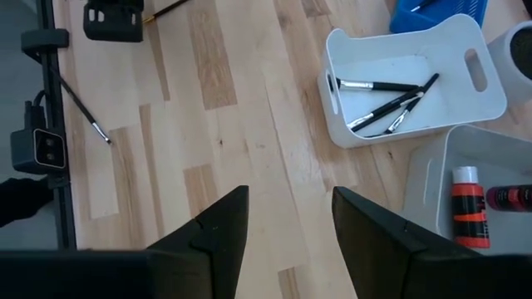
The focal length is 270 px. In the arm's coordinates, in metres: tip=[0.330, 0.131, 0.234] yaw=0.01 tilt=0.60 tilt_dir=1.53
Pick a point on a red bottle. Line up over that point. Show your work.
Red bottle: at (470, 220)
Where the gripper would land: (267, 211)
Offset right in the image ≈ 0.248 m
Offset up in the image ≈ -0.010 m
Image right, in the arm's axes = (cos(yaw), sin(yaw)) = (cos(0.01), sin(0.01)) = (1.000, 0.010)
Image up, in the arm's axes = (-sin(yaw), cos(yaw)) = (-0.010, 1.000)
Move = offset right × image right + offset up × image up = 0.248 × (1.000, 0.010) + (-0.010) × (-0.010, 1.000) = (0.248, -0.008) m
Goal = tip + move = (0.330, 0.131) + (0.248, -0.008) = (0.578, 0.123) m
Distance to move = √(0.248² + (-0.008)²) = 0.248 m
Lined up to begin with (within 0.02 m)? 0.248 ≥ 0.02, so no
